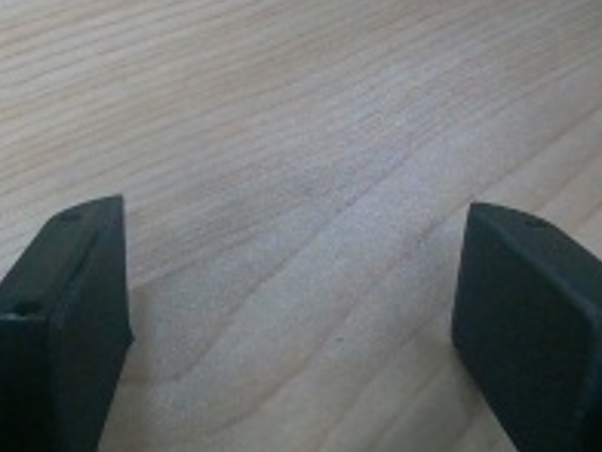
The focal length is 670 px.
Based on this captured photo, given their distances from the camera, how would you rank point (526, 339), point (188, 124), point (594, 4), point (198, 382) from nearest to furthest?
point (526, 339)
point (198, 382)
point (188, 124)
point (594, 4)

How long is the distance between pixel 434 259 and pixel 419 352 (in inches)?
0.70

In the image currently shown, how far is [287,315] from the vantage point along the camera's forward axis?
112 mm

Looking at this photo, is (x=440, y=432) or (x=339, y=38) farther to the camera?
(x=339, y=38)

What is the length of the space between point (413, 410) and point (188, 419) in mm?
35

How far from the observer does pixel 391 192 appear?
5.01 inches

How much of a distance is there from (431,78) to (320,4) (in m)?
0.030

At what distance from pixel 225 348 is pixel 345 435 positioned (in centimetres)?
2.3

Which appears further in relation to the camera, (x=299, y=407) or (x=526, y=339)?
(x=299, y=407)

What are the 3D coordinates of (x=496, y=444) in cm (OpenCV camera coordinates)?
(3.0, 3.4, 10.6)

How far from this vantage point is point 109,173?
121 mm

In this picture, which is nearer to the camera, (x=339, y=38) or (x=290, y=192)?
(x=290, y=192)

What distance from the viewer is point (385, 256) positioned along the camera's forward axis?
120 millimetres

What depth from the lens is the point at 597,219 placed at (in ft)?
0.427

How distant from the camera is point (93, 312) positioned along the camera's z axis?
0.255ft

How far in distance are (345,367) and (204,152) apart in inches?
1.89

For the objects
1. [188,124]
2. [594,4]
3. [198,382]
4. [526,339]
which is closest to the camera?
[526,339]

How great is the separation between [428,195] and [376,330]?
3.0 centimetres

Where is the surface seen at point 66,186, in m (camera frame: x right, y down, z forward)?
(-0.043, -0.007, 0.119)

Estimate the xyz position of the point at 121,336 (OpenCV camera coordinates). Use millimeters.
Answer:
(-27, 17, 99)

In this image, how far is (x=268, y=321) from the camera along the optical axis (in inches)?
4.38

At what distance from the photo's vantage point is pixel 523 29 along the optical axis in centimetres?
15.4

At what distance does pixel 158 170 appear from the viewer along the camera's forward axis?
123 mm
